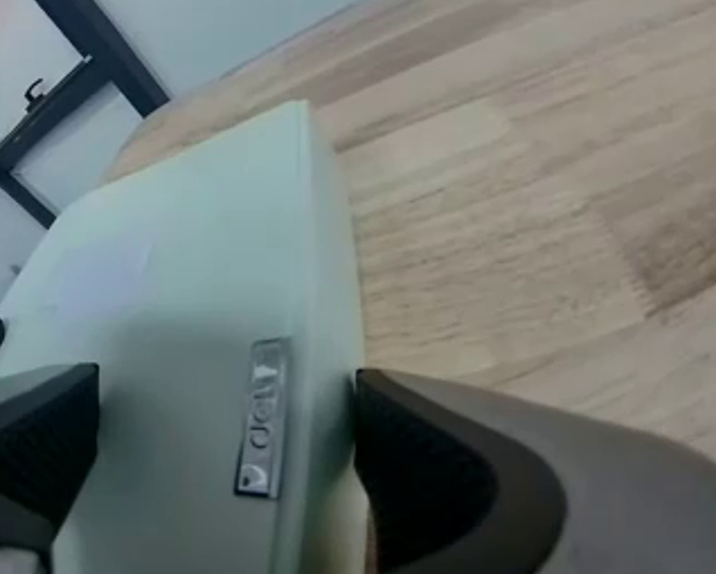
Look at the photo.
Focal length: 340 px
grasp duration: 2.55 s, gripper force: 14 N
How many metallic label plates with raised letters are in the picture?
There is one metallic label plate.
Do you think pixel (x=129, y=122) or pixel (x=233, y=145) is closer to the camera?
Pixel (x=233, y=145).
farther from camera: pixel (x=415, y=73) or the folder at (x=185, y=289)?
My answer is pixel (x=415, y=73).
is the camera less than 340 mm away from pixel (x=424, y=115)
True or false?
true
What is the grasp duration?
2.55 s
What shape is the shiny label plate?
It is a narrow rectangle.
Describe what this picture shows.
Two dark gripper fingers are at a pale green, box-like object with a shiny label, which rests on a light wooden surface with a dark frame against a pale background behind it.
